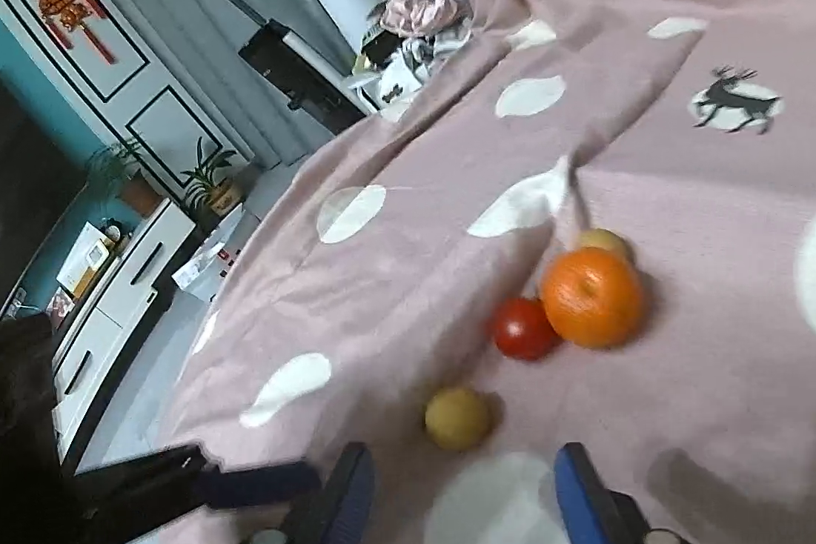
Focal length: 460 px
Real-world size check: the orange @ (592, 294) or the small yellow fruit @ (456, 415), which is smaller? Answer: small yellow fruit
To reach the small yellow fruit @ (456, 415), does the orange @ (592, 294) need to go left or right, judging by the image? Answer: left
When the orange @ (592, 294) is moved to the small yellow fruit @ (456, 415), is the motion up or down in the image? Answer: down
